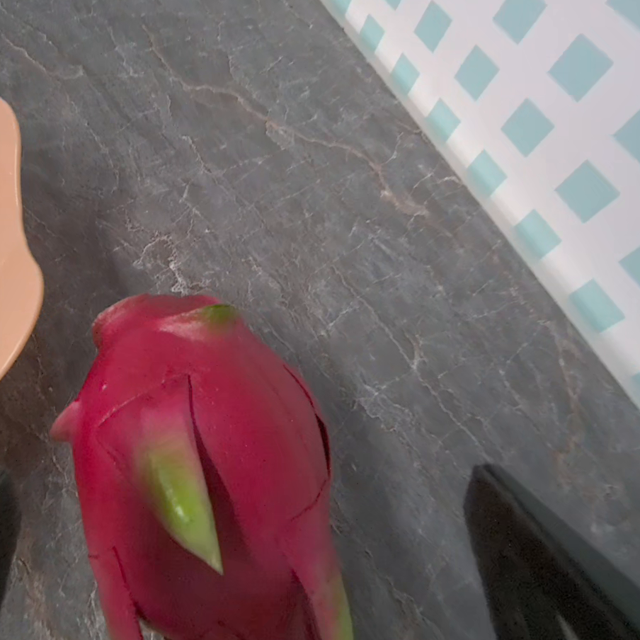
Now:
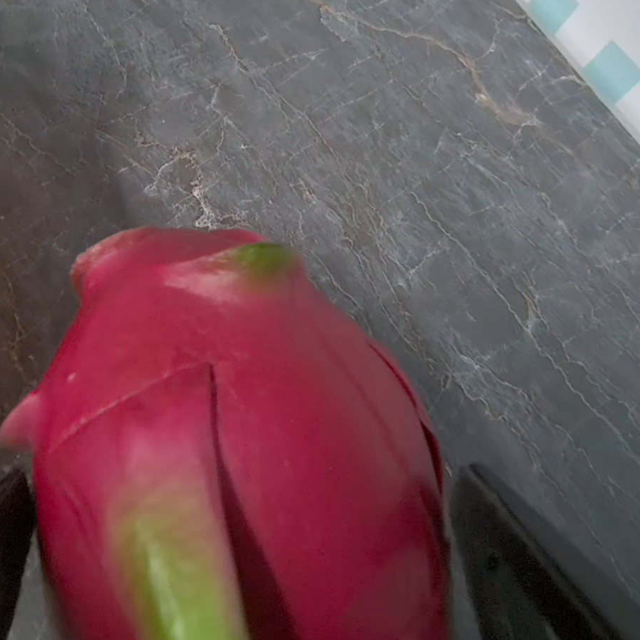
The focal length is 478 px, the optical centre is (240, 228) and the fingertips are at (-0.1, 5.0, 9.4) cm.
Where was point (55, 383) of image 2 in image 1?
[92, 392]
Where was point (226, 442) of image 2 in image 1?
[197, 416]
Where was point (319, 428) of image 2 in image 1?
[251, 407]
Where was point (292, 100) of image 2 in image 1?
[243, 195]
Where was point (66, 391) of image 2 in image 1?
[101, 395]
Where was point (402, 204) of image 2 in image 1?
[325, 274]
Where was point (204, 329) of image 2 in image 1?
[184, 355]
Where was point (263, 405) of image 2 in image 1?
[218, 396]
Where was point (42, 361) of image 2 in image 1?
[61, 390]
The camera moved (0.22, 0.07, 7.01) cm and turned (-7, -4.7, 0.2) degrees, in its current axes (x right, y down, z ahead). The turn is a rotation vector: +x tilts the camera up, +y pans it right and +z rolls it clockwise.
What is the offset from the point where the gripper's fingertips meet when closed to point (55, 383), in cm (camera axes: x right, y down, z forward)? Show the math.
Same point in image 1: (92, 392)
Lens distortion: small
With the camera's turn undone = (92, 392) rotated by (7, 4.7, -0.2) degrees = (139, 327)
Parallax in x = 139 - 55 = 84 px
Pixels from centre = 139 - 240 = -101 px
Depth = (focal length · move right - pixels from centre · move ahead) / parallax = (478 · 0.22 - (-101) · 7.01) / 84 = (105.16 - (-708.01)) / 84 = 813.17 / 84 = 9.7 cm
Right of the camera ≈ -3.7 cm
Down from the camera ≈ 2.9 cm
Offset = (right, down, depth) - fingertips = (-3.7, 2.9, 9.7) - (-0.1, 5.0, 9.4) = (-3.6, -2.1, 0.3) cm
Would closing now pinch that exact spot? maybe
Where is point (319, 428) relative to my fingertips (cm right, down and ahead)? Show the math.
Same point in image 1: (251, 407)
Lens distortion: small, but non-square pixels can throw off triangulation
Estimated depth ≈ 8.1 cm
Right of the camera ≈ 1.4 cm
Down from the camera ≈ 3.2 cm
Offset = (right, down, depth) - fingertips = (1.4, 3.2, 8.1) - (-0.1, 5.0, 9.4) = (1.5, -1.8, -1.3) cm
Would closing now pinch that exact spot? no
